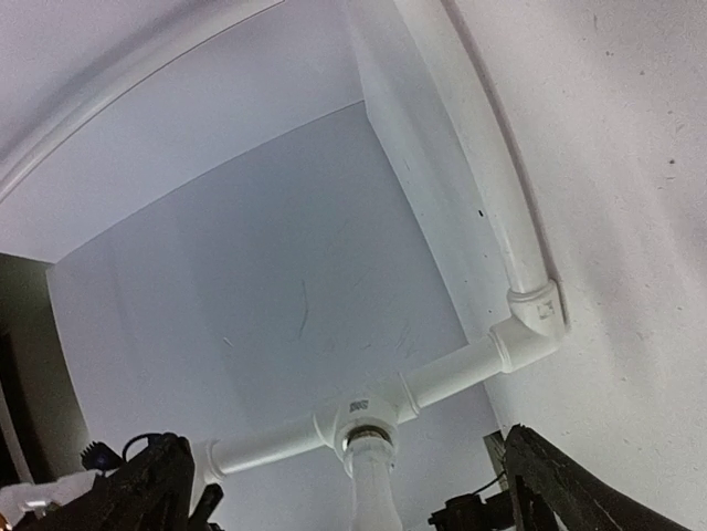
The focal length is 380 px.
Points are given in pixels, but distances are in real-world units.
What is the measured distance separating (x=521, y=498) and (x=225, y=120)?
716mm

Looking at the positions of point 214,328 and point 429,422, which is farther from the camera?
point 214,328

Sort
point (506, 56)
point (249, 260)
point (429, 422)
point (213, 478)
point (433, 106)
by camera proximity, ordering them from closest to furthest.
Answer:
point (506, 56) < point (213, 478) < point (433, 106) < point (429, 422) < point (249, 260)

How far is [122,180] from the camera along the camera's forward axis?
2.249ft

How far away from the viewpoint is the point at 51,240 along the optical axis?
752mm

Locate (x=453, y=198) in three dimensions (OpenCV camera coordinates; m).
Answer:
(0.116, -0.073, 0.394)

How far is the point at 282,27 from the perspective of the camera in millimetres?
478

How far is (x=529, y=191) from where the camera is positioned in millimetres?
202

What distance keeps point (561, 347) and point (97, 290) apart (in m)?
0.98

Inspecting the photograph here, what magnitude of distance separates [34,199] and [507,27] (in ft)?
2.72

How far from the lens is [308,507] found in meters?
0.71

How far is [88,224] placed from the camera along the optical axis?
0.78 m

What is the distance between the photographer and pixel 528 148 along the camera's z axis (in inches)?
7.26

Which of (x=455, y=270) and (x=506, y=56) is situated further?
(x=455, y=270)

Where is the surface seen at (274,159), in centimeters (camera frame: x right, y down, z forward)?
(-15.2, -22.6, 78.2)

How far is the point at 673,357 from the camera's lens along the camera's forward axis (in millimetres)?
115

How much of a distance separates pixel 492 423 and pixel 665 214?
691 mm

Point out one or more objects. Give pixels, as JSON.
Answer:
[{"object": "faucet", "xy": [372, 487]}]
